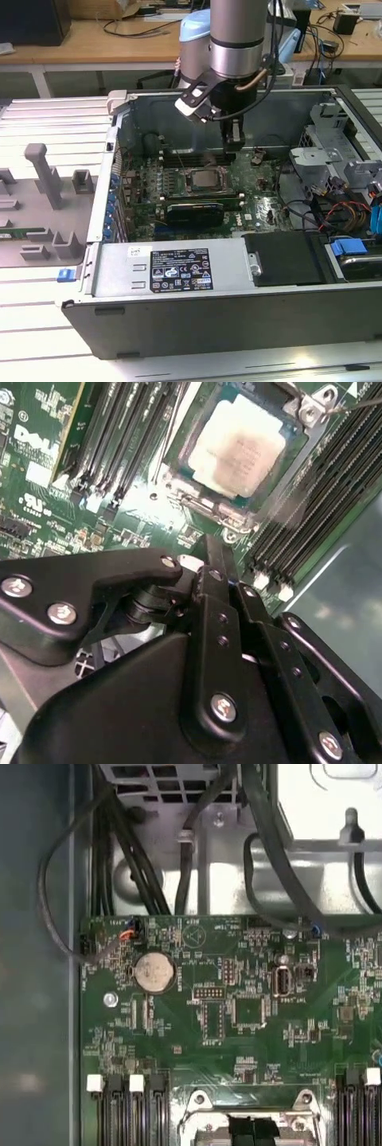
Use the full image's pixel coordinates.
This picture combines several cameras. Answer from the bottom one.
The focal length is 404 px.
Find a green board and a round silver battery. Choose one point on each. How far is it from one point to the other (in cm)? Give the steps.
Green board: pixel (311, 1007), depth: about 21.3 cm
Round silver battery: pixel (152, 971), depth: about 20.7 cm
Offset across the image: about 8.5 cm
Depth offset = 21.3 - 20.7 = 0.6 cm
Total distance = sqrt(offset across the image^2 + depth offset^2) = sqrt(8.5^2 + 0.6^2) = 8.5 cm
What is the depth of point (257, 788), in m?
0.143
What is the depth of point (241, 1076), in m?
0.212
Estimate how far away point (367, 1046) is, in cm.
21.3
